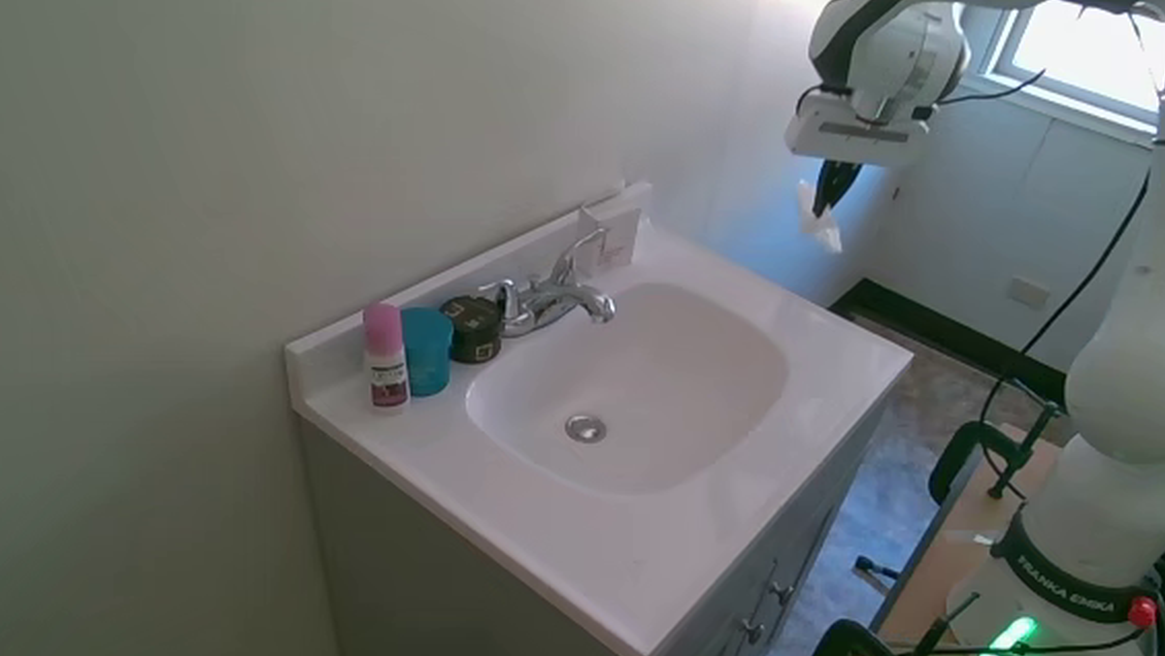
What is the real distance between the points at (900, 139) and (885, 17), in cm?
30.6
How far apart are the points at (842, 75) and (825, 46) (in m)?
0.038
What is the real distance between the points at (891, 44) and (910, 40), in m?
0.022
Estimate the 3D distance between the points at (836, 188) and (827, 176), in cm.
2.8
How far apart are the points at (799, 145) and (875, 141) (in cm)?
11.2
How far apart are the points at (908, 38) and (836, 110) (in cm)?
16.5
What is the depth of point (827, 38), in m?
0.928
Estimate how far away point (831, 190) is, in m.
1.187
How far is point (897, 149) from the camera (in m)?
1.146
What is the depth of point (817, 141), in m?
1.111
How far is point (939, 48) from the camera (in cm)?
92.8
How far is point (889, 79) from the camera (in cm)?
94.6
